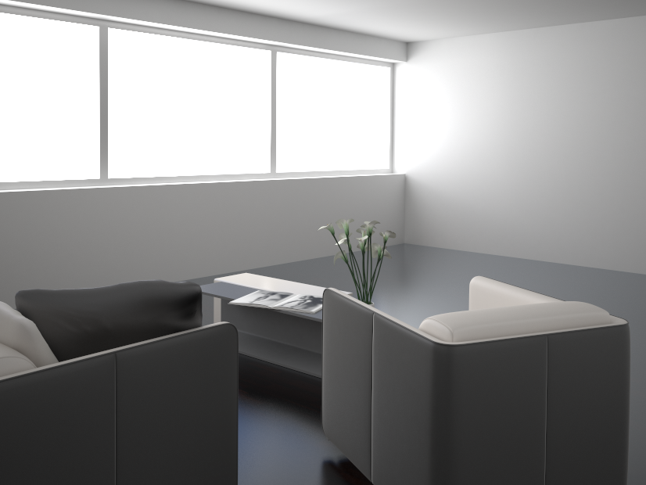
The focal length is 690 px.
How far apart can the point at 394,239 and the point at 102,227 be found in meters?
3.96

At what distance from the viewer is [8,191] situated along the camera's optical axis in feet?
16.6

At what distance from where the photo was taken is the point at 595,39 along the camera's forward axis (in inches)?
267

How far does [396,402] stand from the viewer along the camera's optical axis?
2309 mm

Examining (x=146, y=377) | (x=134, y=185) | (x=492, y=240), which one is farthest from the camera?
(x=492, y=240)

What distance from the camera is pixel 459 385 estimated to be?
2068 mm

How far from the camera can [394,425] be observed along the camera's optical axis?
7.64 ft

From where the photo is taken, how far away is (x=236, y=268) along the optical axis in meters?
6.71

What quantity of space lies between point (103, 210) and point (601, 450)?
4.34 meters

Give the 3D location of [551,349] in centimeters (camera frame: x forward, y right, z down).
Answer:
(219, 71, 33)

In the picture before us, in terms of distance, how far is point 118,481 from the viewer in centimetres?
202

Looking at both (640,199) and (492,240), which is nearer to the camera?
(640,199)

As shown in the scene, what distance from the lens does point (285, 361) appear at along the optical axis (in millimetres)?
3963

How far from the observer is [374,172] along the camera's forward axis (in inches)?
332

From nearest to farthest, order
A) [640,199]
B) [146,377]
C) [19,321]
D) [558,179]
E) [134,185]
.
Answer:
[19,321]
[146,377]
[134,185]
[640,199]
[558,179]

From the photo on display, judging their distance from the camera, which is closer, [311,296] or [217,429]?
[217,429]

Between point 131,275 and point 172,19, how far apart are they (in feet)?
7.35

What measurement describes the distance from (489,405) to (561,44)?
19.3 feet

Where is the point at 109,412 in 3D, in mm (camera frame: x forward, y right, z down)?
(1968, -591, 466)

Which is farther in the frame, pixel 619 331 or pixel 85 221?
pixel 85 221

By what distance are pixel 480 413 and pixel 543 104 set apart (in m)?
5.81

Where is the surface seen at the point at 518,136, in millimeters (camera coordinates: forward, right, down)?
(7480, 2142, -1162)

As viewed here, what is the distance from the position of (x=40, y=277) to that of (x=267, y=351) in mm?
2178
